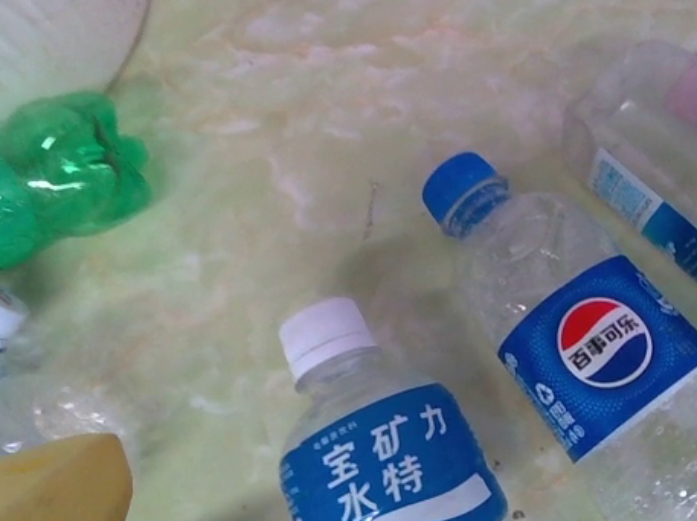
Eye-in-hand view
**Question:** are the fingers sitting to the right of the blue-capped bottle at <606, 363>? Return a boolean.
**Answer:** false

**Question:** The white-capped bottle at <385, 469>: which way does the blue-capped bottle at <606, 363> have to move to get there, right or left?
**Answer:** left

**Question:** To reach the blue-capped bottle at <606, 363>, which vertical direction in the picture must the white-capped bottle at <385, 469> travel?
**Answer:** up

